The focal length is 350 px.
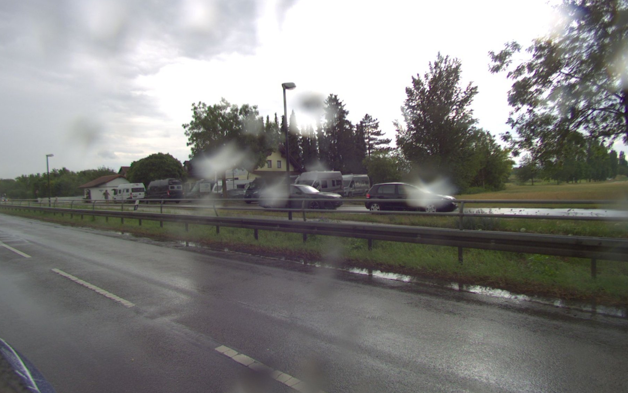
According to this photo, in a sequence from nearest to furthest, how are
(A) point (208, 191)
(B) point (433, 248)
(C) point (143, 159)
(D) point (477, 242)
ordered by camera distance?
(D) point (477, 242), (B) point (433, 248), (A) point (208, 191), (C) point (143, 159)

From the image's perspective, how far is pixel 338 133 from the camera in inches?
2307

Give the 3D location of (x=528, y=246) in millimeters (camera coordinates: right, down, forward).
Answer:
(3508, 794, 5882)

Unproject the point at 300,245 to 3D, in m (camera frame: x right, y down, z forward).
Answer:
(-0.36, 1.26, 9.21)

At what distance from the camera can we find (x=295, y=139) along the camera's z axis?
64.2 metres

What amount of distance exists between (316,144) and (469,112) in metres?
31.0

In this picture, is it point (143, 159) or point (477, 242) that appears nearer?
point (477, 242)

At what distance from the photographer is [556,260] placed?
6345 mm

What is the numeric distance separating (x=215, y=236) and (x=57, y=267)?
497 cm

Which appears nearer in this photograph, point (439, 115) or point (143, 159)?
point (439, 115)

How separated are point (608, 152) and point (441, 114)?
12.5 metres

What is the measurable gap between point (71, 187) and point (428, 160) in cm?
6511

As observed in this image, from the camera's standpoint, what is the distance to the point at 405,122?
115 feet

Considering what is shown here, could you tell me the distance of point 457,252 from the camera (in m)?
8.01

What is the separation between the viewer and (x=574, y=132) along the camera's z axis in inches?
784

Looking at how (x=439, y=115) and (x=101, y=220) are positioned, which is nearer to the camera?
(x=101, y=220)

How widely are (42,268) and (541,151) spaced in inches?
904

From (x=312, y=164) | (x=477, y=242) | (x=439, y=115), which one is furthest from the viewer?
(x=312, y=164)

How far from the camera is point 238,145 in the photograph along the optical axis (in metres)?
34.1

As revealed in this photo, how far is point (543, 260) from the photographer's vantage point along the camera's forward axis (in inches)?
242

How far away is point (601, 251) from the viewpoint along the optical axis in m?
5.30

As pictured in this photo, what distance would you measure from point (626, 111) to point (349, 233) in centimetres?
1819

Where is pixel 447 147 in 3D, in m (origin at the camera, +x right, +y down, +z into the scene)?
(11.97, -4.31, 31.77)
